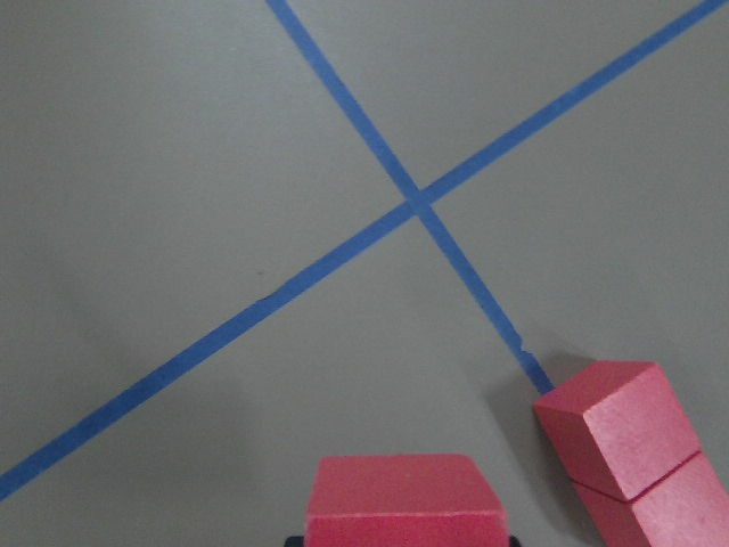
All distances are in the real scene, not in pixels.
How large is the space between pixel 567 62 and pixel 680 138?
0.088 m

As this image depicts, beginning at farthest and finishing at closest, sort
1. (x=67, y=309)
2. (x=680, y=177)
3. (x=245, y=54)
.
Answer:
(x=680, y=177)
(x=245, y=54)
(x=67, y=309)

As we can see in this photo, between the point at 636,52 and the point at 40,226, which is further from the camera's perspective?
the point at 636,52

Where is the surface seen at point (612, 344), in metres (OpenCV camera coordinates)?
(0.146, 0.041, 0.312)

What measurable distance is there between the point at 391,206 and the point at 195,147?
0.360ft

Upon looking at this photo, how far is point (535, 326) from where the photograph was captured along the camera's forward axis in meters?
0.305

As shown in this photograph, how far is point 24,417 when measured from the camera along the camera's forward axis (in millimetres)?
252

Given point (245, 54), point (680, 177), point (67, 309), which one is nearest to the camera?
point (67, 309)

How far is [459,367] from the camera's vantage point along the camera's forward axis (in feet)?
0.964

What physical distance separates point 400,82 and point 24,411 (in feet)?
0.852

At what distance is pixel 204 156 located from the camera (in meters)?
0.280

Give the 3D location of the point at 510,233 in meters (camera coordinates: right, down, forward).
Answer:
(0.085, -0.025, 0.308)

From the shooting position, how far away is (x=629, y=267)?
1.049 ft

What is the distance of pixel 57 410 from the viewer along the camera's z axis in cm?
25.5

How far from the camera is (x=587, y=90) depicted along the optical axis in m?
0.326

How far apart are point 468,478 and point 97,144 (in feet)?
0.793

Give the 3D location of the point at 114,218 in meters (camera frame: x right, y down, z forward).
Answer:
(-0.127, -0.029, 0.269)

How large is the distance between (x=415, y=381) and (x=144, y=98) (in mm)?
208

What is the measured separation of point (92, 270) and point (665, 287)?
0.325 m

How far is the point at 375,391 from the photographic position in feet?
0.932

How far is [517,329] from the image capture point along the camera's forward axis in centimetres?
30.3

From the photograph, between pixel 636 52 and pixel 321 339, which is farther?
pixel 636 52

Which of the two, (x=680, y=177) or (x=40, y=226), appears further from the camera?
(x=680, y=177)
